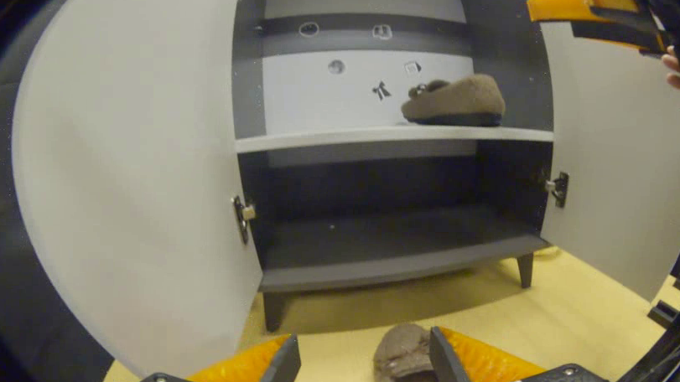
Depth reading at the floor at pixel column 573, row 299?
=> 300 mm.
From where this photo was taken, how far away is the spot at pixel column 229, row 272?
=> 250 mm.
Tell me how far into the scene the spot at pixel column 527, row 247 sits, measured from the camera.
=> 331 mm.
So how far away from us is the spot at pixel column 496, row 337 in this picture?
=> 277 mm.
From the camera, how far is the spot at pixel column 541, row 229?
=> 350 mm.
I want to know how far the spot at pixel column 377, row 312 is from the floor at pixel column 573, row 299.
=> 364 mm.
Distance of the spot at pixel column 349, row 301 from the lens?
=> 406 mm.
